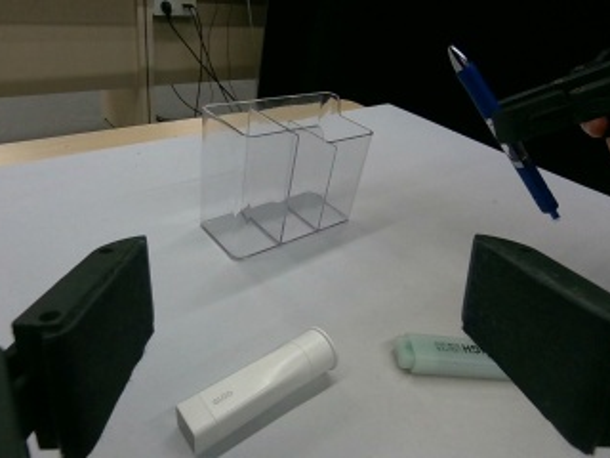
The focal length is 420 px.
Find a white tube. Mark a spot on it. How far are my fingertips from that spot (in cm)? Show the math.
Where the fingertips would meet: pixel (311, 256), depth ≈ 11.4 cm
White tube: pixel (258, 386), depth ≈ 20.5 cm
Forward = object depth - fingertip depth = 20.5 - 11.4 = 9.1 cm
Right of the fingertips ≈ -1.8 cm
Down from the fingertips ≈ 7.1 cm
Distance = sqrt(forward^2 + right^2 + down^2) = sqrt(9.1^2 + (-1.8)^2 + 7.1^2) = 11.7 cm
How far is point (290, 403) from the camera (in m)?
0.222
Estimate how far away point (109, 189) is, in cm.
37.5
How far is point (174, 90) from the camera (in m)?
2.180
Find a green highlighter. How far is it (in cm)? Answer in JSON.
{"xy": [448, 355], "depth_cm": 24.5}
